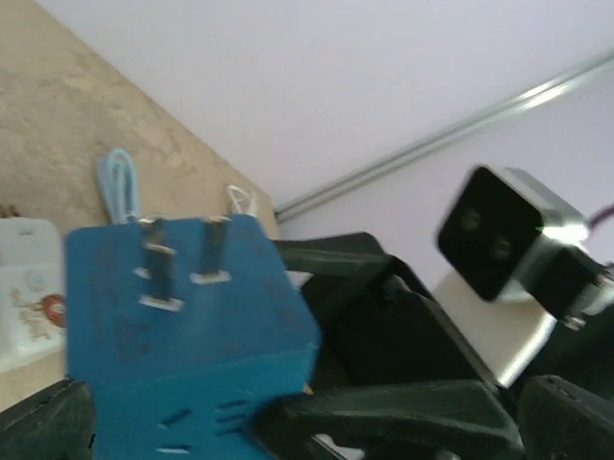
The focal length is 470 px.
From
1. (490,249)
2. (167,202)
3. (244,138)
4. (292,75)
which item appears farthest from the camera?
(244,138)

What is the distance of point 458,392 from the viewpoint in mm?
148

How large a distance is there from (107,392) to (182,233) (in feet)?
0.18

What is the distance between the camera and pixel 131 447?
0.371 ft

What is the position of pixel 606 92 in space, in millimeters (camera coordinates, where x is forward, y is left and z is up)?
(869, -555, 256)

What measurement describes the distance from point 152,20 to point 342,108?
35.4 cm

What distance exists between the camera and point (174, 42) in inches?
25.38

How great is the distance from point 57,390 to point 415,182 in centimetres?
93.7

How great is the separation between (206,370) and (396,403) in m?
0.06

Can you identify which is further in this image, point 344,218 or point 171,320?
point 344,218

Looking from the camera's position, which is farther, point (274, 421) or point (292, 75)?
point (292, 75)

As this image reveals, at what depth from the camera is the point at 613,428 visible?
0.07 meters

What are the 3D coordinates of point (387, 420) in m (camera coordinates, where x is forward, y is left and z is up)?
(0.129, -0.022, -0.053)

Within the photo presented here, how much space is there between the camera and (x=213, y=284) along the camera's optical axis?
0.411 ft

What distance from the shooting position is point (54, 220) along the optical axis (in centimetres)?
43.8

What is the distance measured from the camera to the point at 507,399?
16.2 cm

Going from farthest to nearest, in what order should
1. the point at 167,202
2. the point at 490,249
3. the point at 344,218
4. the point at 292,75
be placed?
1. the point at 344,218
2. the point at 292,75
3. the point at 167,202
4. the point at 490,249

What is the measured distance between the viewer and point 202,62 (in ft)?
2.25

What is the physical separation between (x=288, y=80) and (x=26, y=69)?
381mm

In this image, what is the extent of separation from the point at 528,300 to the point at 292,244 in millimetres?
94

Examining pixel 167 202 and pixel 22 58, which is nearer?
pixel 22 58

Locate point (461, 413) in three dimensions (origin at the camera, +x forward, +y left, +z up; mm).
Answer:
(140, -47, -56)

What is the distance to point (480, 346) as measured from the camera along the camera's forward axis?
0.19m
